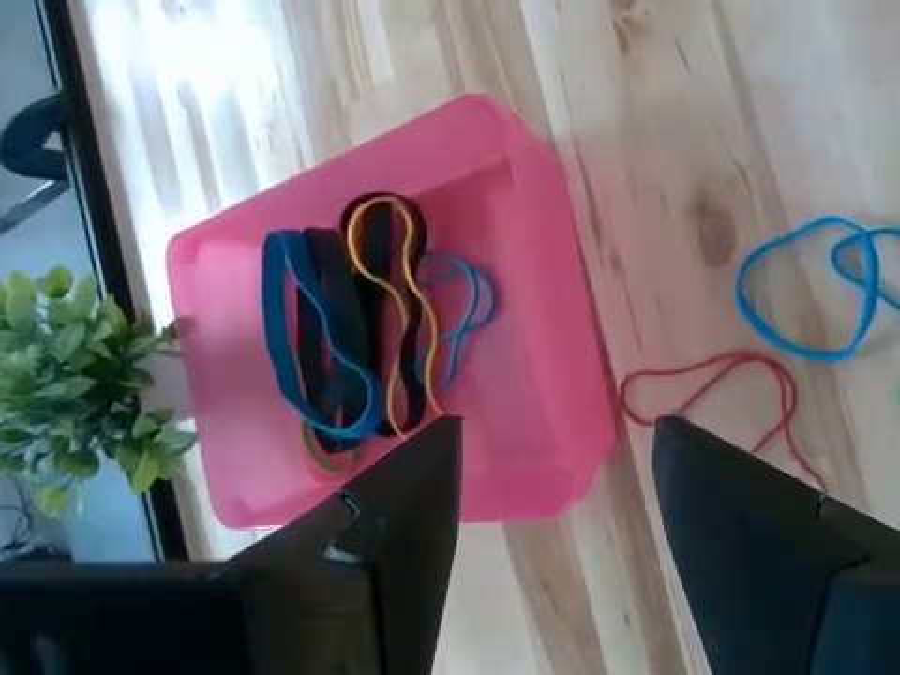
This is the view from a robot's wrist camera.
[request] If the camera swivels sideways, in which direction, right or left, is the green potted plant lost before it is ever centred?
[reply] right
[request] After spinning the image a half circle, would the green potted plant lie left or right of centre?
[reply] right
